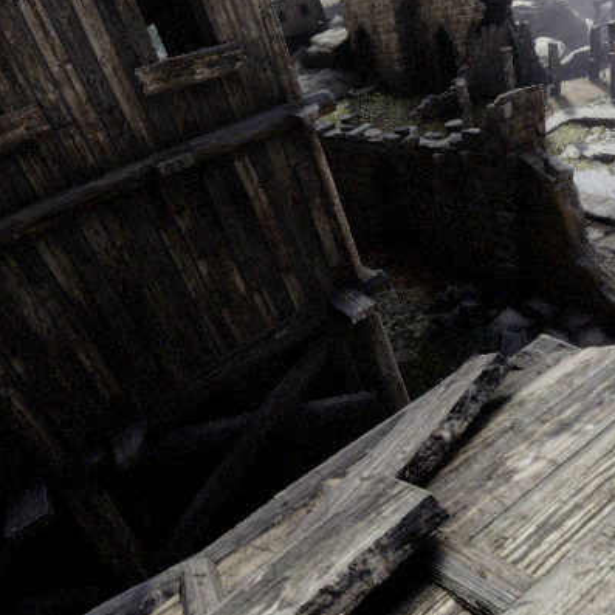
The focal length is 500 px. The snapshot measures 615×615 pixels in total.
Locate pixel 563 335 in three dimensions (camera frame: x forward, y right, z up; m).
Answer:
(10.87, 5.53, -0.55)

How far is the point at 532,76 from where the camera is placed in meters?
29.3

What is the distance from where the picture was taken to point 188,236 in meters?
6.01

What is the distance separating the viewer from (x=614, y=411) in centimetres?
237

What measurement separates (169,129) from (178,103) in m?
0.32

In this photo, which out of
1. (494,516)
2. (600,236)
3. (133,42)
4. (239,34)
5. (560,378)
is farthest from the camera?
(600,236)

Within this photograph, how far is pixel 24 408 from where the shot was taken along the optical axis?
5.70 meters

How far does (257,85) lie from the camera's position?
584 centimetres

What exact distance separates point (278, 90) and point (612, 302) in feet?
28.2

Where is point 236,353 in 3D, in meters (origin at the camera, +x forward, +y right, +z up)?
(6.87, -0.97, -0.60)

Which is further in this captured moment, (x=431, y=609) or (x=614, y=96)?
(x=614, y=96)

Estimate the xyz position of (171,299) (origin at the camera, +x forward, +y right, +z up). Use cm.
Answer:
(617, -169, 12)

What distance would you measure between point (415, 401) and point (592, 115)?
25.5 metres

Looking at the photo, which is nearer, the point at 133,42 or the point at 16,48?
the point at 16,48

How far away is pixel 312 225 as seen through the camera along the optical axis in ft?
22.5

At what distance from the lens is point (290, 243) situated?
267 inches

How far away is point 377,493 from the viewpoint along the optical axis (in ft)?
7.22

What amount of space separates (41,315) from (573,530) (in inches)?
210

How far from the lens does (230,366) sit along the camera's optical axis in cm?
684

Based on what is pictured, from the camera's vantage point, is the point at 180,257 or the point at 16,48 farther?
the point at 180,257

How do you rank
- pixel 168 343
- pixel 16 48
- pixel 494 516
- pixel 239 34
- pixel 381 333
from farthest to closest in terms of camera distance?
pixel 381 333, pixel 168 343, pixel 239 34, pixel 16 48, pixel 494 516

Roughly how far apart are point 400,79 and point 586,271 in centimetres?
2487

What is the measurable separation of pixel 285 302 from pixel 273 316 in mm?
263
